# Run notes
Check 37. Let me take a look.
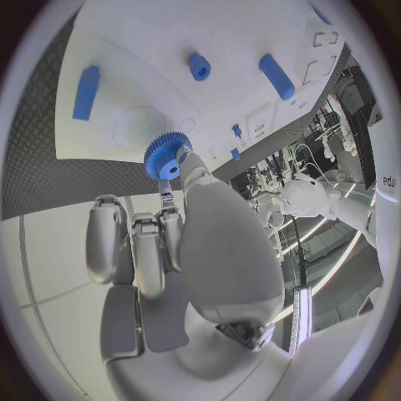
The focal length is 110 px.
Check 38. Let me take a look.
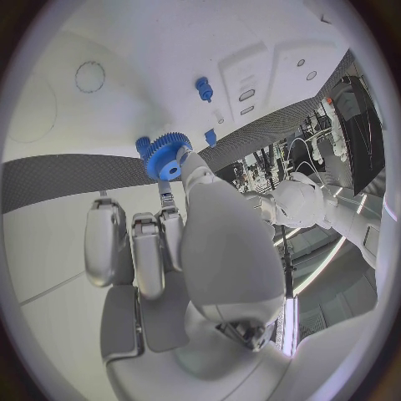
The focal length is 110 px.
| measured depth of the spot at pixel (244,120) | 20 centimeters |
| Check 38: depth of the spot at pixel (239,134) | 28 centimeters |
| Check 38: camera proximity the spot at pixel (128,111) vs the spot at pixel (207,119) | the spot at pixel (128,111) |
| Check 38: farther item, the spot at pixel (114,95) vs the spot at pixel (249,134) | the spot at pixel (249,134) |
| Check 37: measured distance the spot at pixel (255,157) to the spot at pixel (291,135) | 20 centimeters |
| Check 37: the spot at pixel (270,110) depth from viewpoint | 16 centimeters |
